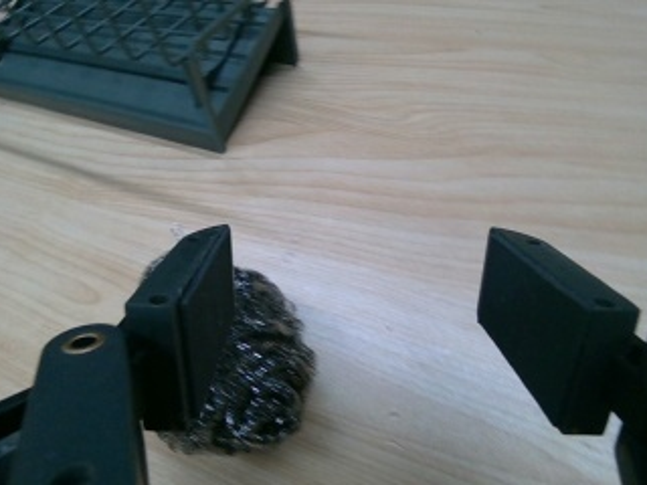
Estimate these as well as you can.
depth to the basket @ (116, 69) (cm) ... 27.5
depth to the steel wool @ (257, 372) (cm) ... 12.0
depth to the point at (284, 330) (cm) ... 13.1
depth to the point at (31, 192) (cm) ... 24.4
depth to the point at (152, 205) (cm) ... 22.5
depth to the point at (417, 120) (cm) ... 23.9
